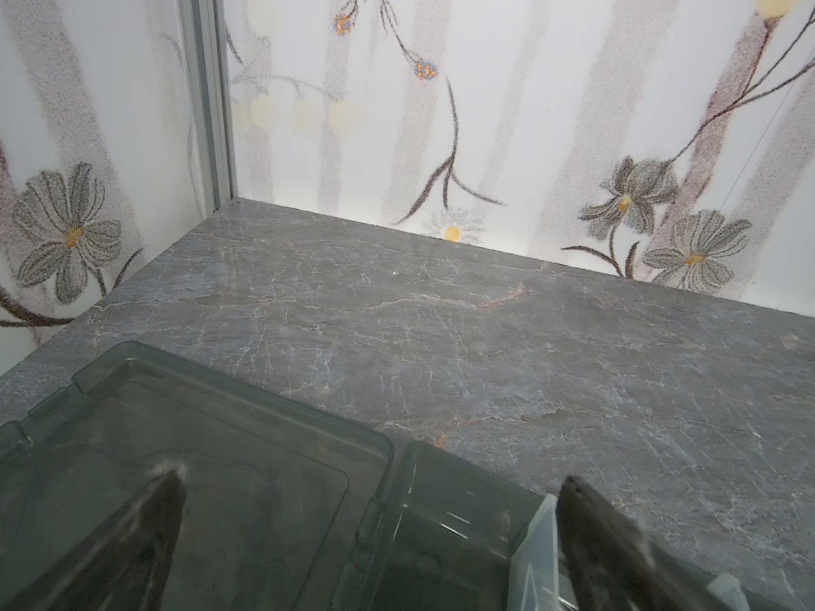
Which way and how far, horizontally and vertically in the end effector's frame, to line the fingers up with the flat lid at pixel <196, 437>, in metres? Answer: Left by 0.100 metres, down by 0.092 metres
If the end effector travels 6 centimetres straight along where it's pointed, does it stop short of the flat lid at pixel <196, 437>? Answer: Yes
